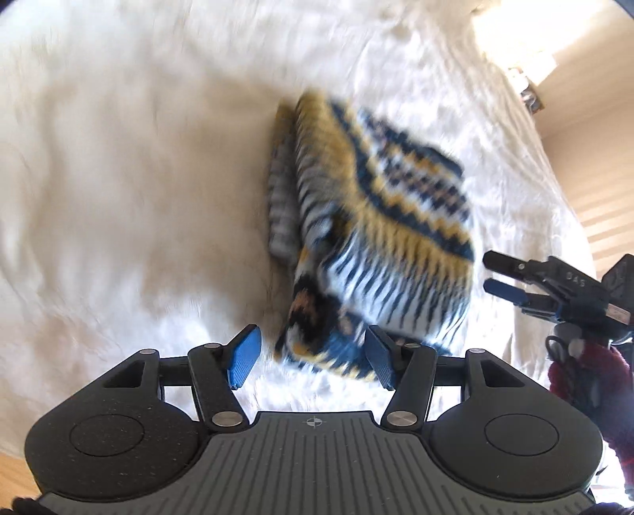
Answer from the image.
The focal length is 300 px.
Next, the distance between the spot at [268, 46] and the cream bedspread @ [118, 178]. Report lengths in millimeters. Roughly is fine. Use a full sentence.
In the real scene, the spot at [268, 46] and the cream bedspread @ [118, 178] are separated by 222 millimetres, point to point.
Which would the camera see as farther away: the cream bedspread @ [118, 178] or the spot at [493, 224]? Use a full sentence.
Of the cream bedspread @ [118, 178] and the spot at [493, 224], the one sitting further away is the spot at [493, 224].
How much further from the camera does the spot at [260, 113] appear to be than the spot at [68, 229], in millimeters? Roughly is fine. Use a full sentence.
The depth gap between the spot at [68, 229] and the farther spot at [260, 113] is 98 millimetres.
